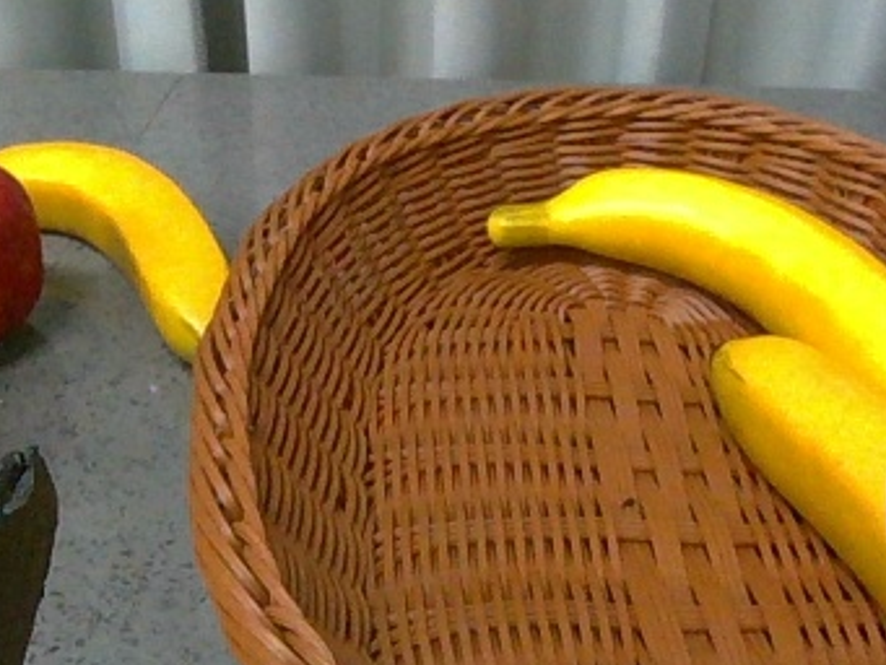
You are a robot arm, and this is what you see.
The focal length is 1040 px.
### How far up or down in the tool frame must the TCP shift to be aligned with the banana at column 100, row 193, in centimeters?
Shift 12.5 cm down.

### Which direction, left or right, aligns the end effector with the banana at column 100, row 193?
From what I can see, left.

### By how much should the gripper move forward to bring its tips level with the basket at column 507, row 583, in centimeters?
11.7 cm or so.

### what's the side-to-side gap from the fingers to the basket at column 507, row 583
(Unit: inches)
About 1.3 in to the right.

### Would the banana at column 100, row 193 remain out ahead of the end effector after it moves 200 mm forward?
yes

